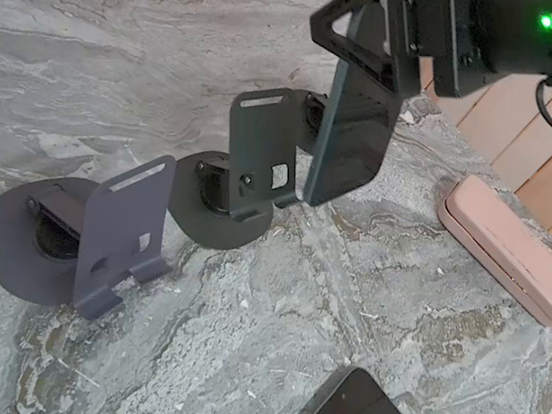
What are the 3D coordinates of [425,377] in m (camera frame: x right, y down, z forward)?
(0.123, 0.128, 0.455)

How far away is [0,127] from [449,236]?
0.385 metres

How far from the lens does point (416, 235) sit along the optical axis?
537 mm

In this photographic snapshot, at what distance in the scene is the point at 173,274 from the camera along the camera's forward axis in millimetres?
424

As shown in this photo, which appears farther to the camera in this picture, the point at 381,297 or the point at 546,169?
the point at 546,169

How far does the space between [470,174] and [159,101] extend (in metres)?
0.319

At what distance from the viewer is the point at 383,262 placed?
50.2cm

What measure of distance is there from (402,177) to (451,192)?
0.054 metres

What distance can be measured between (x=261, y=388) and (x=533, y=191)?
0.480 meters

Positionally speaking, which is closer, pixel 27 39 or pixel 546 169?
pixel 27 39

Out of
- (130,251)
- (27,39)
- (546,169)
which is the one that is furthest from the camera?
(546,169)

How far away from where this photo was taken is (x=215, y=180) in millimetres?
465

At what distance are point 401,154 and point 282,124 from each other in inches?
9.00

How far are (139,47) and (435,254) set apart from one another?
322 mm

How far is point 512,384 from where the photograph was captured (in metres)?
0.486

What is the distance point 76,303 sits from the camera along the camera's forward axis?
0.356m

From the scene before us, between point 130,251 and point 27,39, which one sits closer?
point 130,251

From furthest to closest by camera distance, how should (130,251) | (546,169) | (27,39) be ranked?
(546,169) → (27,39) → (130,251)

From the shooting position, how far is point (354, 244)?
1.641 ft

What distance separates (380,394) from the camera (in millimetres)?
422

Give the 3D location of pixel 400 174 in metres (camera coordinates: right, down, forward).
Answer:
(0.132, -0.030, 0.575)

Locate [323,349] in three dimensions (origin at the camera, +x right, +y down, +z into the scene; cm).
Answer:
(4.0, 9.7, 43.4)

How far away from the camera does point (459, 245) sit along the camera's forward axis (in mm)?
554
